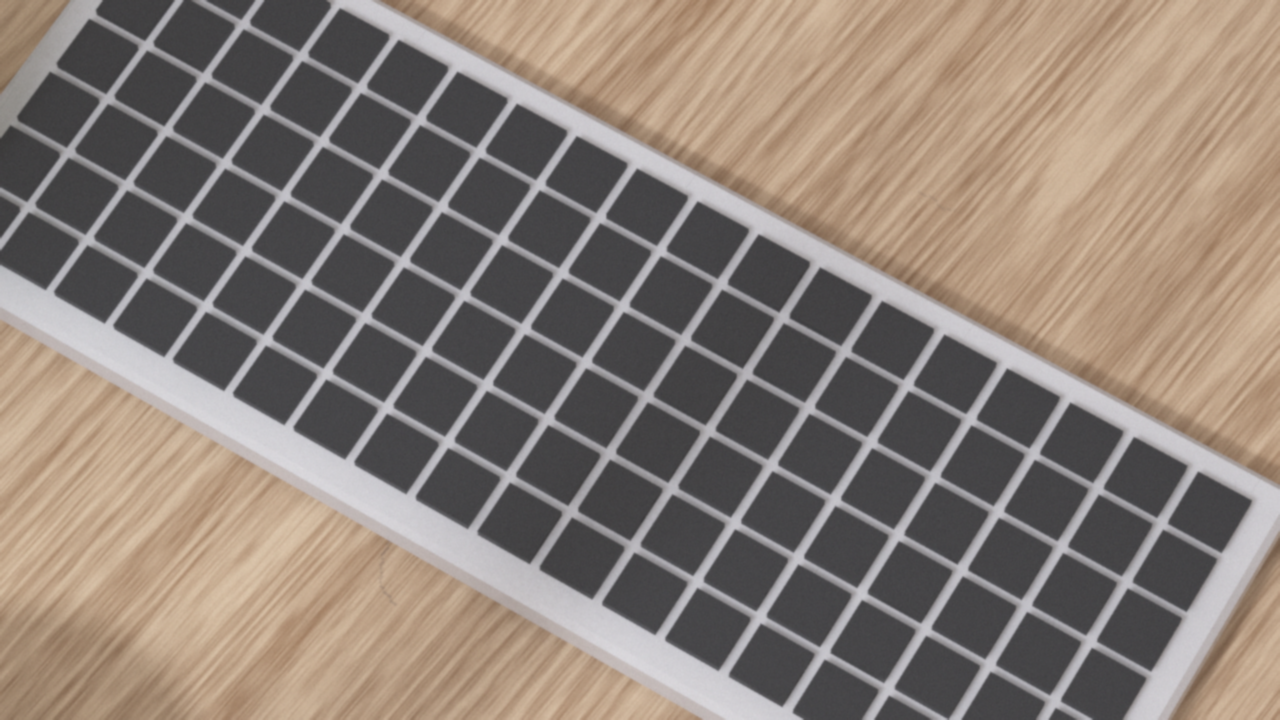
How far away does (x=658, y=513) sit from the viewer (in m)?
1.18

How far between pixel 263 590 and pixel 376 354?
6.9 centimetres

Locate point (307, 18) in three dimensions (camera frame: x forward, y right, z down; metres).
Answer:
(1.235, -0.091, -0.093)

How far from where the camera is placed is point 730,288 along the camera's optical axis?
120.4cm

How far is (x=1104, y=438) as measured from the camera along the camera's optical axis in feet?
3.88

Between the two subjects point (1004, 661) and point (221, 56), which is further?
point (221, 56)

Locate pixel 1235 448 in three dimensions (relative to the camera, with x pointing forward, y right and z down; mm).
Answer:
(1199, 158, 23)

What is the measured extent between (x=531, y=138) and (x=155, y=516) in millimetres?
143

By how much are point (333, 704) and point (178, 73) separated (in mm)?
182

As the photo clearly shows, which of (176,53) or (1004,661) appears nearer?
(1004,661)

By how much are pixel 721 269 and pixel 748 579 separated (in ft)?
0.29

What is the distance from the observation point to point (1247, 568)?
3.839ft

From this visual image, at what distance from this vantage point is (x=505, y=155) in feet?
4.00

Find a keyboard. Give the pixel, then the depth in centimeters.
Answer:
[601,377], 119.1 centimeters

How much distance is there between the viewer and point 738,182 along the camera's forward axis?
1.23 metres

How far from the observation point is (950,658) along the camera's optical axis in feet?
3.80

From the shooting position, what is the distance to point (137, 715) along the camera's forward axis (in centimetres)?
117.2
